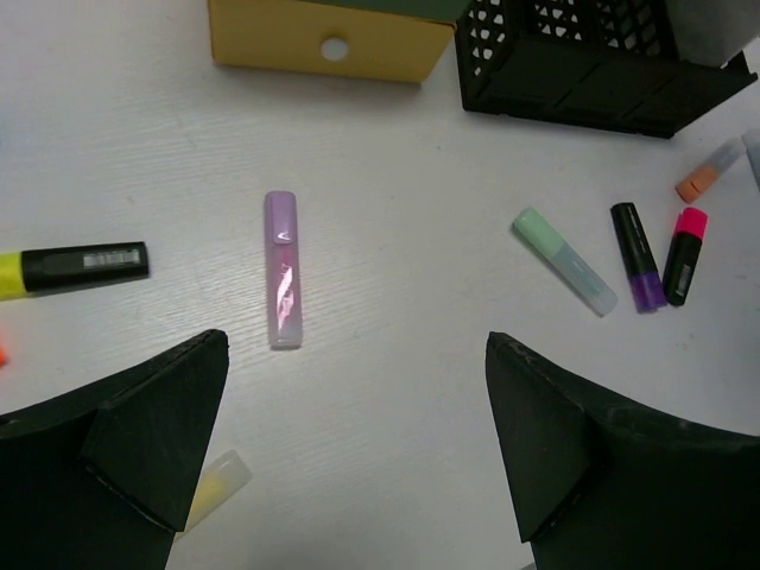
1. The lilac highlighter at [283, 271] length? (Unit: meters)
0.118 m.
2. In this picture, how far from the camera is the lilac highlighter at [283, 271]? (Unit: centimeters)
33.7 cm.
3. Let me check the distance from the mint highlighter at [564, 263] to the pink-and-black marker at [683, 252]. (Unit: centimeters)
14.1 cm.
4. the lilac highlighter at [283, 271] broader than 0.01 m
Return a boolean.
True
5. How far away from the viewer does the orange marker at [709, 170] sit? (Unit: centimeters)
48.7 cm.
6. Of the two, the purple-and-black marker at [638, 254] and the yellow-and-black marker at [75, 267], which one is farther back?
The purple-and-black marker.
